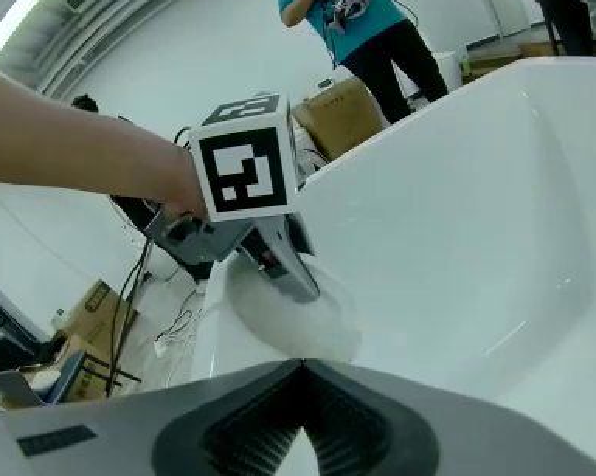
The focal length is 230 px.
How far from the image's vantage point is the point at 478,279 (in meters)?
0.35

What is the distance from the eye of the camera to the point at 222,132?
13.7 cm

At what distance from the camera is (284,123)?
136mm

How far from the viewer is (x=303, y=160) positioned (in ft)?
4.49

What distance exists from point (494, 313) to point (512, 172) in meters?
0.26

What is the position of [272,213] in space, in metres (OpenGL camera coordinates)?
(-0.018, 0.017, -0.162)

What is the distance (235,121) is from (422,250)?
1.077 ft

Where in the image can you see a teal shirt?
[346,41]

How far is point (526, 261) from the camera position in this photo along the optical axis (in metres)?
0.34

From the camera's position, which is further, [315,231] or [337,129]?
[337,129]

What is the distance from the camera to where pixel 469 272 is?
1.136 ft

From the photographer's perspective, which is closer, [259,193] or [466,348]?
[259,193]

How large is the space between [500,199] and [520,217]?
0.06 m

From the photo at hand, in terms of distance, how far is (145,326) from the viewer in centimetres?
166.5

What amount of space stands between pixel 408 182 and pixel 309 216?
6.23 inches

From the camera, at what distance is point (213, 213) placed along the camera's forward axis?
16.2 centimetres

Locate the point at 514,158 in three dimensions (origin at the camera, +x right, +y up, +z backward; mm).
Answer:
(382, 144, -314)

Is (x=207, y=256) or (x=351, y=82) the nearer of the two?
(x=207, y=256)
